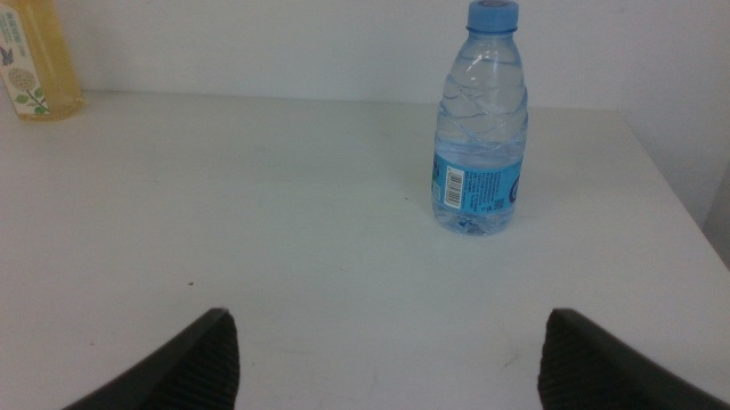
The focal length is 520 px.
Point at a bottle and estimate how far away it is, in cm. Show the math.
Location: (480, 137)
Edges: (438, 111), (527, 122)
Apparent size = √((527 − 438)² + (122 − 111)²) = 90 px
Physical size ≈ 5.9 cm
Depth = focal length × physical size ÷ apparent size = 520 × 5.9 ÷ 90 = 34.1 cm
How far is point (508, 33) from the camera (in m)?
0.310
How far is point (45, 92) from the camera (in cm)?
57.1
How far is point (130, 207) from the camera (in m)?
0.432
